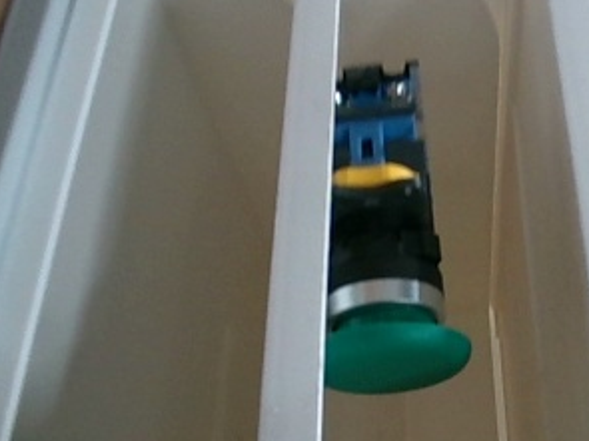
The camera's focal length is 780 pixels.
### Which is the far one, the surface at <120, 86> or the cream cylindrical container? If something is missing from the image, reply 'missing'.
missing

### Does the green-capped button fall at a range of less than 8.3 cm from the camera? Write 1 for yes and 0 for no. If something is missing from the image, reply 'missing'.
0

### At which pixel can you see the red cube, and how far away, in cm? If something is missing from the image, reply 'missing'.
missing

